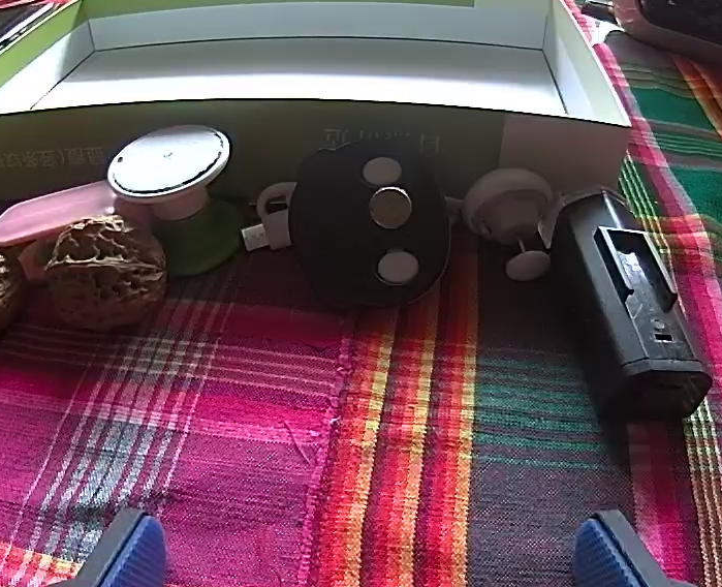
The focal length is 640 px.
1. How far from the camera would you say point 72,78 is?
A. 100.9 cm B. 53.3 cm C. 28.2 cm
C
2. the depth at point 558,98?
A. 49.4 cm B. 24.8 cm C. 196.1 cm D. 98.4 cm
B
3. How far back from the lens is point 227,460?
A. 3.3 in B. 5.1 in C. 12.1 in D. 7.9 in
B
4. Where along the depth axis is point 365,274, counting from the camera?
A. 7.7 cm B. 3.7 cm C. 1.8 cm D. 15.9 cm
D
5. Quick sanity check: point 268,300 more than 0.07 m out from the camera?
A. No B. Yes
B
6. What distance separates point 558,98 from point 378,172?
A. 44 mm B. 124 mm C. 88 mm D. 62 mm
B
